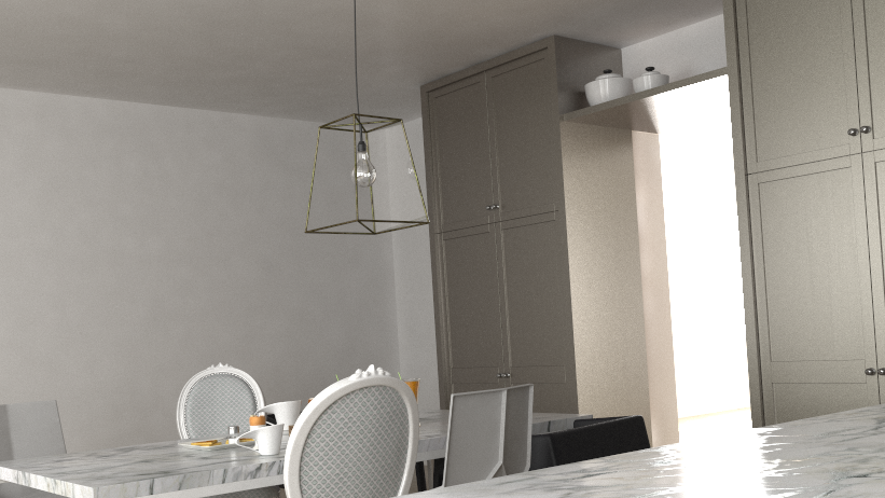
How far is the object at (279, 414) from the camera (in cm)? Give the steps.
Endpoints: (255, 412), (300, 412)
True size ~ 16.1 cm
Apparent size = 300 - 255 = 45 px
Focal length ~ 960 px
Distance from the camera = focal length * true size / apparent size = 960 * 16.1 / 45 = 343.5 cm
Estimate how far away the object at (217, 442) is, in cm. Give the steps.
Endpoints: (178, 441), (255, 441)
True size ~ 24.1 cm
Apparent size = 255 - 178 = 77 px
Distance from the camera = focal length * true size / apparent size = 960 * 24.1 / 77 = 300.5 cm
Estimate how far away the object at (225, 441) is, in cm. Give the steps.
Endpoints: (191, 442), (254, 439)
True size ~ 19.8 cm
Apparent size = sqrt((254 - 191)**2 + (442 - 439)**2) = 63 px
Distance from the camera = focal length * true size / apparent size = 960 * 19.8 / 63 = 301.7 cm
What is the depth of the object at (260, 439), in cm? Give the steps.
Endpoints: (236, 441), (281, 440)
True size ~ 12.7 cm
Apparent size = sqrt((281 - 236)**2 + (441 - 440)**2) = 45 px
Distance from the camera = focal length * true size / apparent size = 960 * 12.7 / 45 = 270.9 cm
